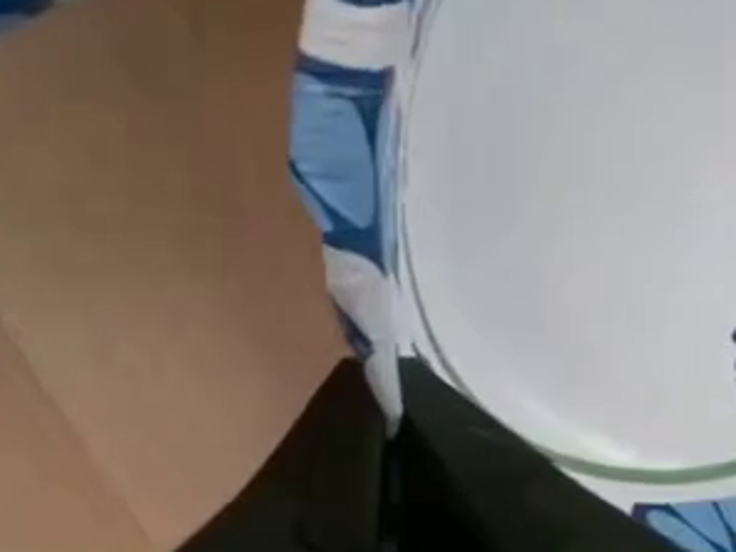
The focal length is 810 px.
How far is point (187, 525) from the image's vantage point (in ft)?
0.470

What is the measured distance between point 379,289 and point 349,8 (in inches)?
1.22

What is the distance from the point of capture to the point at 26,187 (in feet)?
0.374

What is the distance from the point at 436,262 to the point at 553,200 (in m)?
0.024

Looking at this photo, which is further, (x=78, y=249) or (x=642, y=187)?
(x=642, y=187)

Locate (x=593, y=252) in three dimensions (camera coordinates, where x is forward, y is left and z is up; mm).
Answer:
(153, -41, 4)

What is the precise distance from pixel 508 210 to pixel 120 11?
0.237 ft

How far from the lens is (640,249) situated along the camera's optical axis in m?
0.156

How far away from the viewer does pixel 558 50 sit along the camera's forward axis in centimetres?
13.6

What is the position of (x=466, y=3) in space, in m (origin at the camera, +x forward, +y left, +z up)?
(0.127, -0.015, 0.042)

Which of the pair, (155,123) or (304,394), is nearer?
(155,123)

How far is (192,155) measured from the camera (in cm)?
12.0

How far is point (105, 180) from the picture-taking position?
0.117 metres

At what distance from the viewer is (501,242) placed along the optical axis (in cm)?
14.5

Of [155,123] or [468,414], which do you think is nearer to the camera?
[468,414]

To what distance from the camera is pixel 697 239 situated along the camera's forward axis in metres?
0.159

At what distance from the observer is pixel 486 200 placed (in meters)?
0.141

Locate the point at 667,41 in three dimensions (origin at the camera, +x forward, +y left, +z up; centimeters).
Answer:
(14.2, -5.1, 4.0)

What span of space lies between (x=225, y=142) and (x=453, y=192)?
4.0 cm

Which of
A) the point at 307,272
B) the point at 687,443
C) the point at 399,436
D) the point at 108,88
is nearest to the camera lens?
the point at 399,436

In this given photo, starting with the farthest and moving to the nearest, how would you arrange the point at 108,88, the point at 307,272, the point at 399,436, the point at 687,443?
the point at 687,443
the point at 307,272
the point at 108,88
the point at 399,436

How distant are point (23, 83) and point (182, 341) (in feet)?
0.155

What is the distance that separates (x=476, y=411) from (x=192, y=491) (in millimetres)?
70
